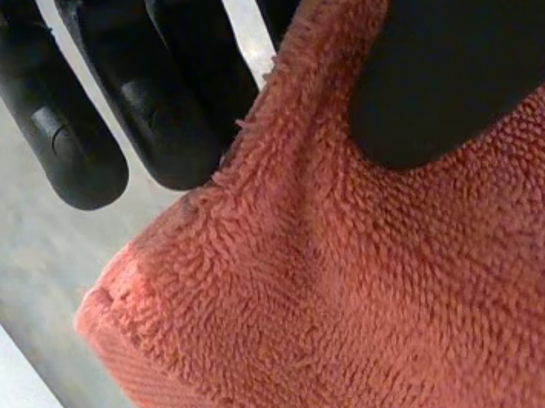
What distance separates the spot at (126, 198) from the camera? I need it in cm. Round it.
70 cm.
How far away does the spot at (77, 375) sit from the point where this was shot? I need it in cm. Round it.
65 cm.
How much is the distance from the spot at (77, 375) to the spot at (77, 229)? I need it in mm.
172 mm.
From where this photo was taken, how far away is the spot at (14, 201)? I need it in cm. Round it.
78 cm.
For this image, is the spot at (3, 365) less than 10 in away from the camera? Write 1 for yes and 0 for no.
0
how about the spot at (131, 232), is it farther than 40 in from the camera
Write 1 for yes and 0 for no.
0
